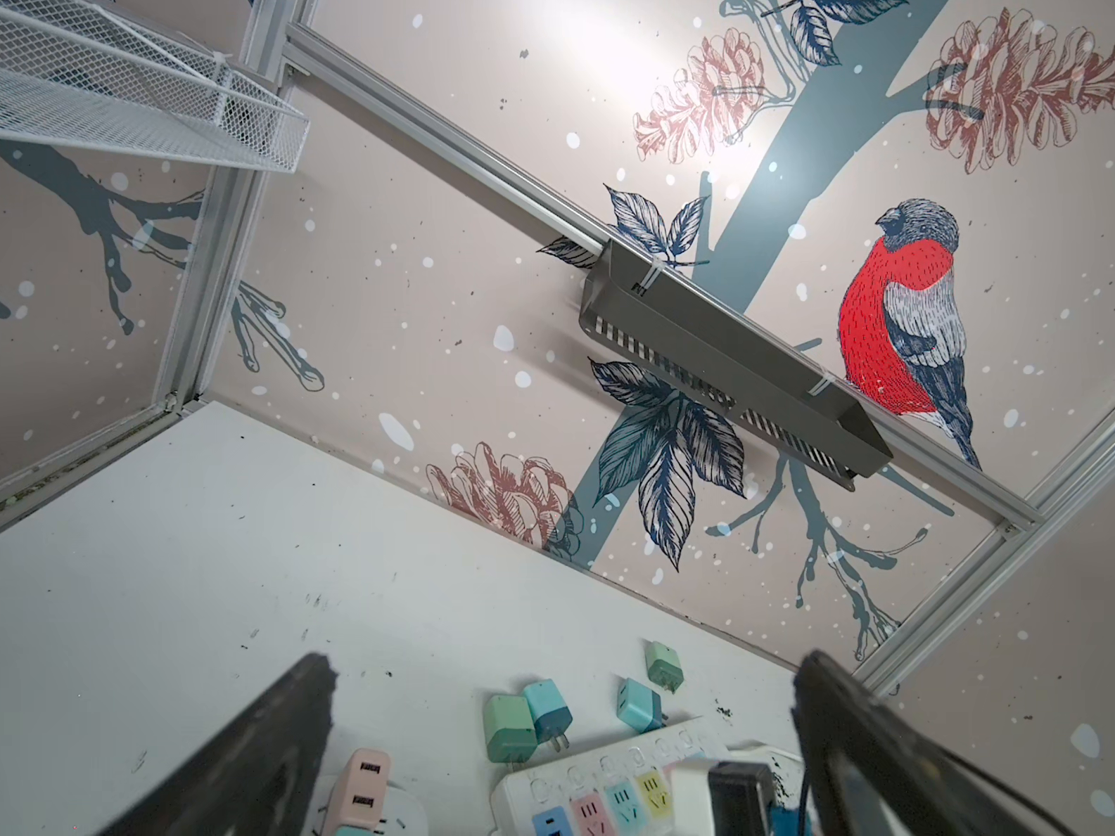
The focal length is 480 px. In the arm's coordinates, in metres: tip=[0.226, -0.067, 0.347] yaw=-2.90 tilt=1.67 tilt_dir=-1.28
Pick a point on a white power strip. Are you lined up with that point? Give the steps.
White power strip: pixel (594, 793)
Where the gripper would land if lowered straight down: below the image
Offset right in the image ≈ 0.220 m
Offset up in the image ≈ 0.214 m
Image right, in the arm's axes = (cos(yaw), sin(yaw)) = (cos(-2.90), sin(-2.90)) = (-0.971, -0.239)
Image up, in the arm's axes = (-sin(yaw), cos(yaw)) = (0.239, -0.971)
Move = offset right × image right + offset up × image up = 0.220 × (-0.971, -0.239) + 0.214 × (0.239, -0.971) = (-0.162, -0.260) m
Goal = tip + move = (0.226, -0.067) + (-0.162, -0.260) = (0.064, -0.327) m
Distance to move = √((-0.162)² + (-0.260)²) = 0.306 m
Lined up (within 0.02 m)? 0.306 ≥ 0.02, so no
